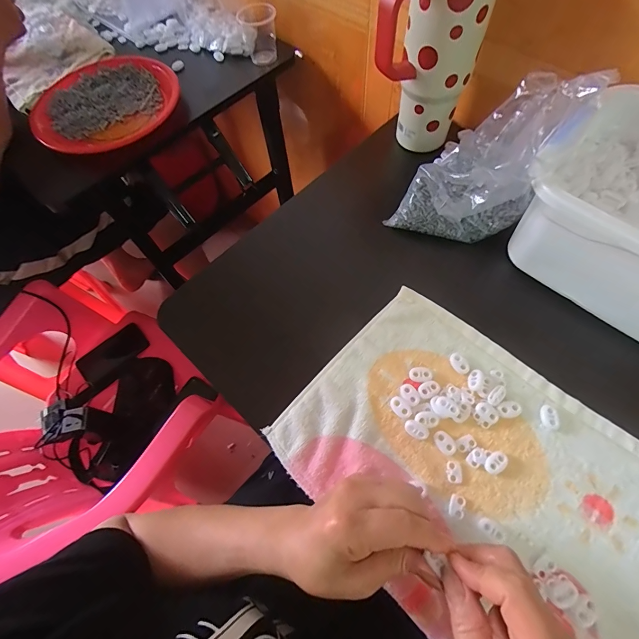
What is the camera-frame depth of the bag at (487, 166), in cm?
36.7
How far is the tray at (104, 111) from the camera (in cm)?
56.9
